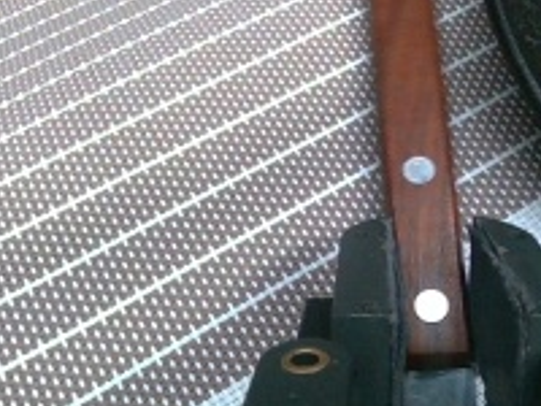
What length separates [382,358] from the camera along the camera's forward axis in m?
0.070

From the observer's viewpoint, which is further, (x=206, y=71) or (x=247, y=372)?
(x=206, y=71)

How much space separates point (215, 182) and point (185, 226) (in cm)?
1.1

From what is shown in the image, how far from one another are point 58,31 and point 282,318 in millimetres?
104

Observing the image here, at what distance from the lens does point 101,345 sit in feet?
0.382

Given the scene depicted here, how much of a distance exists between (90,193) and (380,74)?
6.7 cm

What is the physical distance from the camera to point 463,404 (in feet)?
0.259

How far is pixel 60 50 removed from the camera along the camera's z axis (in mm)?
162

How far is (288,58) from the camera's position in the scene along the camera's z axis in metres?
0.140

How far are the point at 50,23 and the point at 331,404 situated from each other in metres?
0.147

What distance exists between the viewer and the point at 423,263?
0.088 m

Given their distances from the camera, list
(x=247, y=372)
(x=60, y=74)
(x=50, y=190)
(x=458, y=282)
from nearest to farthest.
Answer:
(x=458, y=282) → (x=247, y=372) → (x=50, y=190) → (x=60, y=74)

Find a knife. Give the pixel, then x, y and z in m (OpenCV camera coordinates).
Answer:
(420, 198), at (0.024, -0.001, 0.092)

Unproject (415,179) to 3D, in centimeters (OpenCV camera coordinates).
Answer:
(2.4, -0.4, 9.3)

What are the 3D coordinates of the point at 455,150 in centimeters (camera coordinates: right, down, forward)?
(4.0, -1.1, 12.2)

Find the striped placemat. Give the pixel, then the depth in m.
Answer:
(120,220), 0.128 m

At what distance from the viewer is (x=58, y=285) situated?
0.124 metres

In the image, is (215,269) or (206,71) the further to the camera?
(206,71)

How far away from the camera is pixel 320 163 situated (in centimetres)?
12.6
